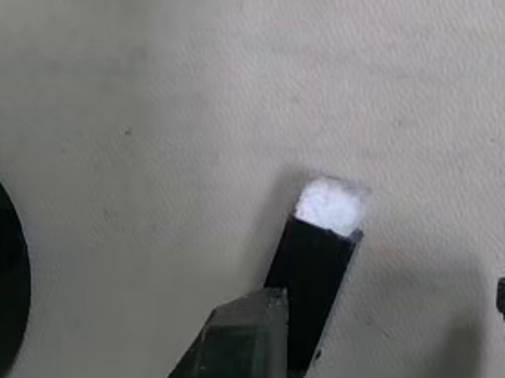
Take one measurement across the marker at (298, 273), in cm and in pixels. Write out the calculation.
Actual size ≈ 1.1 cm
Edge pixels: (272, 263), (339, 289)
Size in pixels = √((339 - 272)² + (289 - 263)²) = 72 px
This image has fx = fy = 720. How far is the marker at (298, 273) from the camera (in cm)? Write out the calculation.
Distance = focal length · actual size / size in pixels = 720 · 1.1 / 72 = 11.0 cm
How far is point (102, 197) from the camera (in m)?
0.125
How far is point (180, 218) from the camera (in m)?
0.123
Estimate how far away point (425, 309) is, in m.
0.119
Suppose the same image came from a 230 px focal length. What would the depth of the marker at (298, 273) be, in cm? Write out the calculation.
Distance = focal length · actual size / size in pixels = 230 · 1.1 / 72 = 3.5 cm
